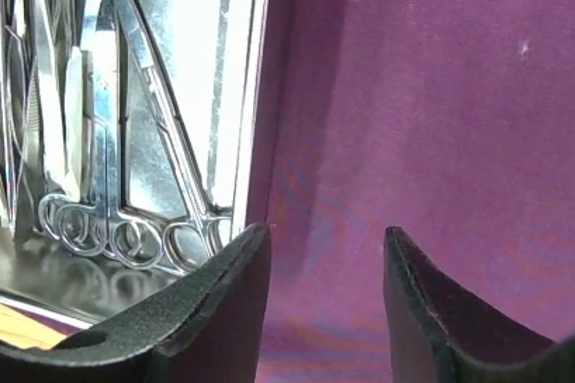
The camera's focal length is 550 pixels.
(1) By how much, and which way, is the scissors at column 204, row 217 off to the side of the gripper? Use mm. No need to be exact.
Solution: 58 mm left
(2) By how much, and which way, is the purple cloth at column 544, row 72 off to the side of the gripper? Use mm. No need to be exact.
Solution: 76 mm right
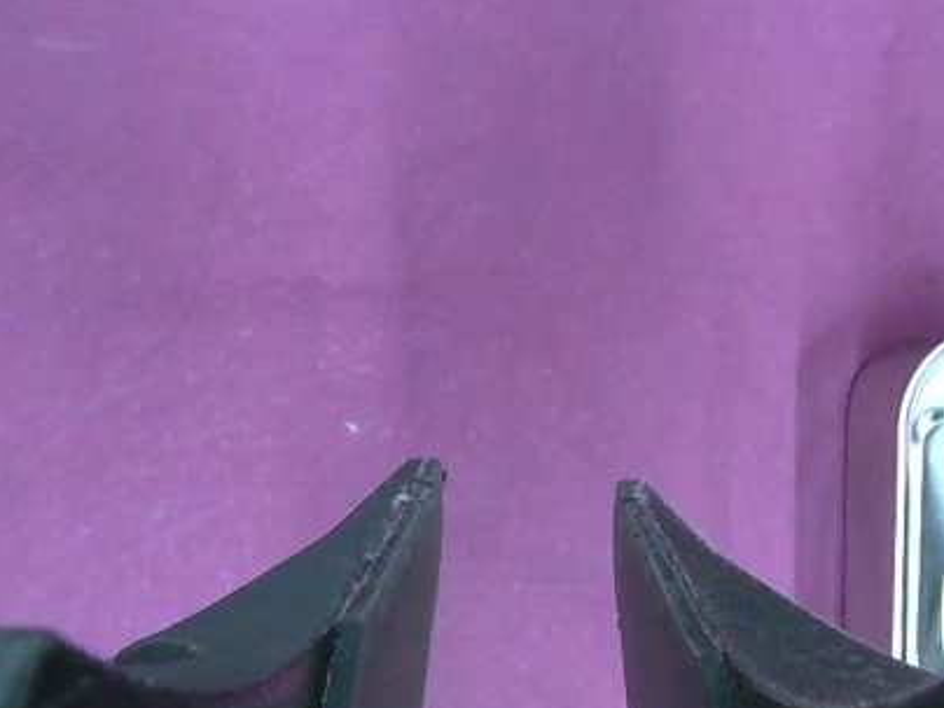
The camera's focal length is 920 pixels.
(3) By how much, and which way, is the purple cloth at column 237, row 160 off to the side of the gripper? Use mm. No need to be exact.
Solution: 90 mm left
